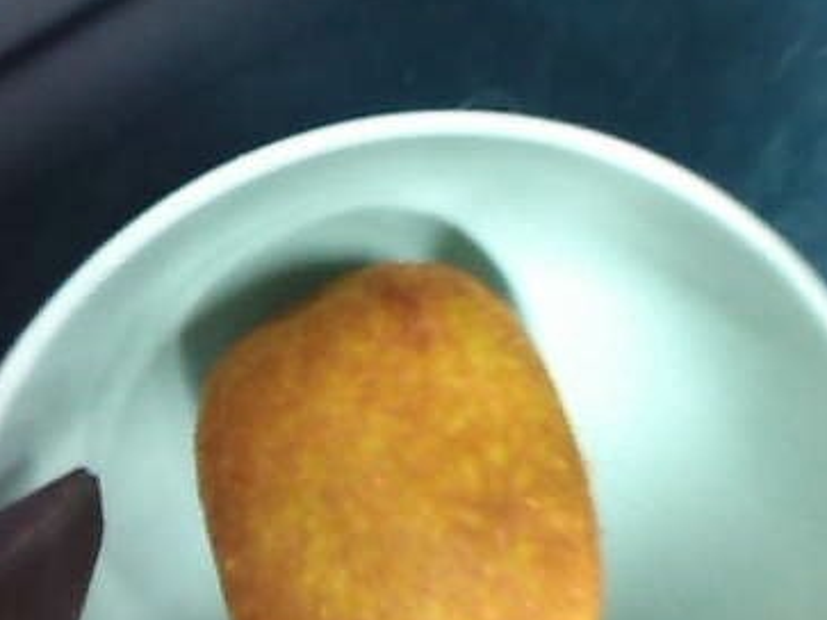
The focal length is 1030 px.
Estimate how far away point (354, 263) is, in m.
0.173
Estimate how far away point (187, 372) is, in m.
0.171
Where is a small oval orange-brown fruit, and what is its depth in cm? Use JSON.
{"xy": [399, 516], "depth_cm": 13.4}
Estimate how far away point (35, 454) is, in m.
0.137
